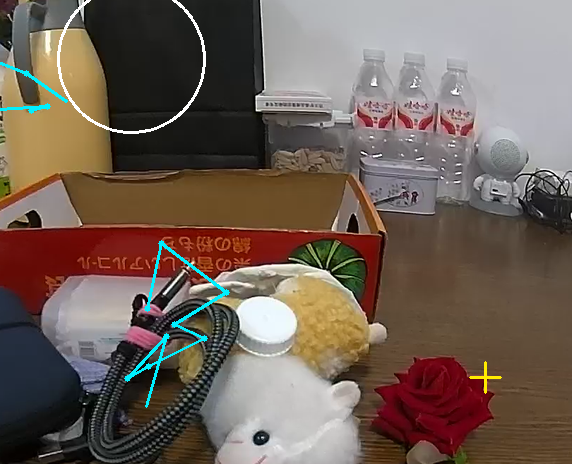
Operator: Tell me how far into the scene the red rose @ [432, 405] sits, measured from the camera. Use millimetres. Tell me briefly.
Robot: 234 millimetres from the camera.
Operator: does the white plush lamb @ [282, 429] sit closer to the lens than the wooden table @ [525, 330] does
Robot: yes
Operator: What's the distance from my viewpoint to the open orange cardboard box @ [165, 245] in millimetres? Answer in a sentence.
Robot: Its depth is about 344 millimetres.
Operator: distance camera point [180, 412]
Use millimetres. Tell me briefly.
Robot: Maybe 189 millimetres.
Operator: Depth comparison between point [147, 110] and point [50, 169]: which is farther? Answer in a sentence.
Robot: That would be point [147, 110].
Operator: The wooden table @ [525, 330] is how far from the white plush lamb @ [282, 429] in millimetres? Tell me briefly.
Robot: About 268 millimetres apart.
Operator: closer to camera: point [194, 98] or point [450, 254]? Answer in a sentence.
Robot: Point [450, 254] sits closer.
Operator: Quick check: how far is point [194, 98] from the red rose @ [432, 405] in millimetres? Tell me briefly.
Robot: About 575 millimetres.
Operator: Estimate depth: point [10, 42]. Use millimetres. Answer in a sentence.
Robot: The depth is 685 millimetres.
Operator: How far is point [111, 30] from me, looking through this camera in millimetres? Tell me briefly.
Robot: 694 millimetres.
